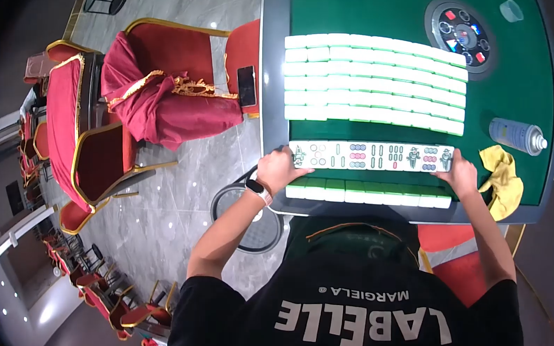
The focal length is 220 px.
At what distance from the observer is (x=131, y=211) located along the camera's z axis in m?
1.973

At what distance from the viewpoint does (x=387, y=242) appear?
0.356m

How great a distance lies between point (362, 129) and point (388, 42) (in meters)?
0.199

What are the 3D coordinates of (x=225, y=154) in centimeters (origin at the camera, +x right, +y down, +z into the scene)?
(-35.0, -13.0, 143.6)

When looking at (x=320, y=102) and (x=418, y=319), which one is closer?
(x=418, y=319)

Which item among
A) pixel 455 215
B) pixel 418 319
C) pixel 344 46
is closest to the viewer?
pixel 418 319

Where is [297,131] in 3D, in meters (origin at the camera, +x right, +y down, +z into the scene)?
(0.046, -0.095, 0.487)

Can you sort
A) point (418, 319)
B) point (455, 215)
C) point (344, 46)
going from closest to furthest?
point (418, 319), point (344, 46), point (455, 215)

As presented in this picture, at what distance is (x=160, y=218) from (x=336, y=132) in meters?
1.940

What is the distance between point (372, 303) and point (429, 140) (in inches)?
14.58

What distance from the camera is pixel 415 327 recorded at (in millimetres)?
161

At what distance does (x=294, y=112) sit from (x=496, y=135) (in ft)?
1.643

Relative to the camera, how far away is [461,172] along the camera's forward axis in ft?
1.088

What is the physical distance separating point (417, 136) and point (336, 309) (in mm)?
391

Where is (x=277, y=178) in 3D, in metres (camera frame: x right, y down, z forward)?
(0.001, 0.012, 0.440)

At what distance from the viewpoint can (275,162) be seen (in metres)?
0.439

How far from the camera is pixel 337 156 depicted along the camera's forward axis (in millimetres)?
445

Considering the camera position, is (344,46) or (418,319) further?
(344,46)

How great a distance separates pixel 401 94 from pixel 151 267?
3015 millimetres

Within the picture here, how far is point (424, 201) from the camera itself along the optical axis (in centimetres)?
38.5

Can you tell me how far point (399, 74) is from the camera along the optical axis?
333 millimetres

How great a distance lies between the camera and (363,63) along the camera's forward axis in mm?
350

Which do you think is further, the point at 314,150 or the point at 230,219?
the point at 314,150
